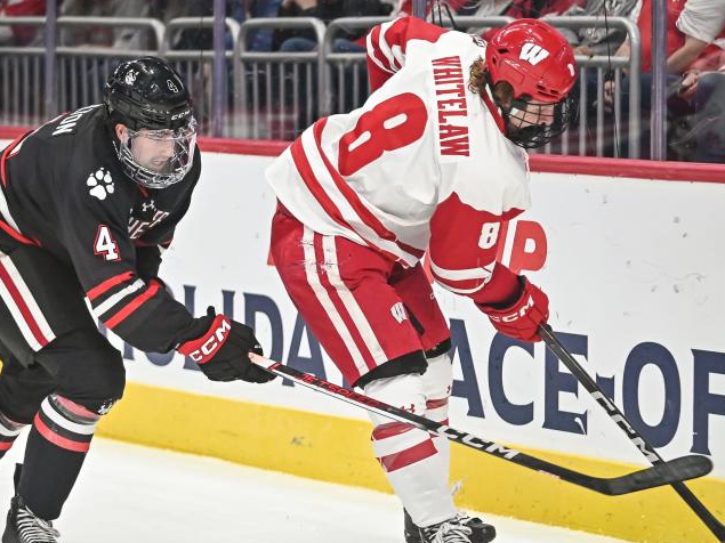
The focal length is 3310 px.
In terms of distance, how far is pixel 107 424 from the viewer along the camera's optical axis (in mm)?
11230

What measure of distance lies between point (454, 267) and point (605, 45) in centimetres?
224

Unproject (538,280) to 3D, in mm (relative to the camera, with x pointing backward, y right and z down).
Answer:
(-9091, 484, 24)

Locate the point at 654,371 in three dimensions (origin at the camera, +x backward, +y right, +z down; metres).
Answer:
(-8.56, 0.76, 0.26)

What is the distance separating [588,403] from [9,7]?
4.23 meters

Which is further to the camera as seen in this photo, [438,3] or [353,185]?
[438,3]

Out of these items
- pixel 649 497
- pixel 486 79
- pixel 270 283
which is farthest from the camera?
pixel 270 283

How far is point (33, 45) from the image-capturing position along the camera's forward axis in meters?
12.2

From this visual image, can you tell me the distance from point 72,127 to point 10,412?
85cm

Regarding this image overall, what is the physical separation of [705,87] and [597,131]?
49 centimetres

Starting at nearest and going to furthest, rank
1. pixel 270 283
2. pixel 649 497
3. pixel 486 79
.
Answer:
pixel 486 79 → pixel 649 497 → pixel 270 283

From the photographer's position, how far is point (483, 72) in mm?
7224

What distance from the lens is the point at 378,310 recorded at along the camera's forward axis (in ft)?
24.2

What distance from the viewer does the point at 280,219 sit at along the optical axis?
25.4ft

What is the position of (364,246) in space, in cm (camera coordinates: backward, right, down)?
(-750, 1, -6)

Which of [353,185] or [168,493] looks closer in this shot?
[353,185]

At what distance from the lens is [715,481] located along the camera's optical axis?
837 centimetres

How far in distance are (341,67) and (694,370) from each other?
8.06 feet

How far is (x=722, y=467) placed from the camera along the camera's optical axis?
8327 mm

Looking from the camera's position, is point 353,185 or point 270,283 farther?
point 270,283

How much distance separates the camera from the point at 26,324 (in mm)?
7634

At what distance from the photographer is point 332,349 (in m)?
7.54

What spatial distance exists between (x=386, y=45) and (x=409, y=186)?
72 cm
